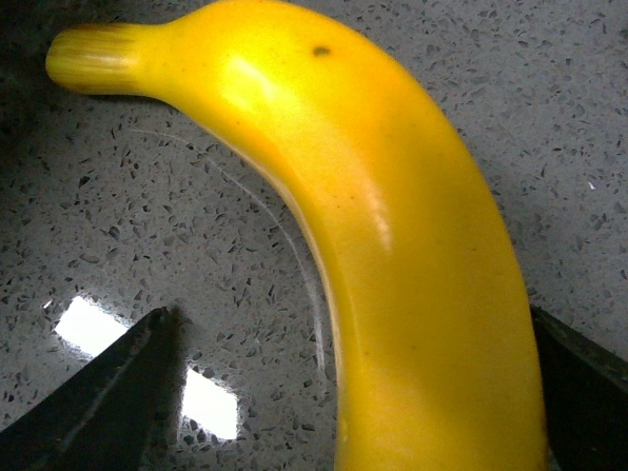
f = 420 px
Prompt: What is the full left/right, up/down, forward/back move of the jaws toward the banana?
A. 1 centimetre to the right, 4 centimetres down, 1 centimetre back B. 1 centimetre to the right, 4 centimetres up, 1 centimetre back
Response: B

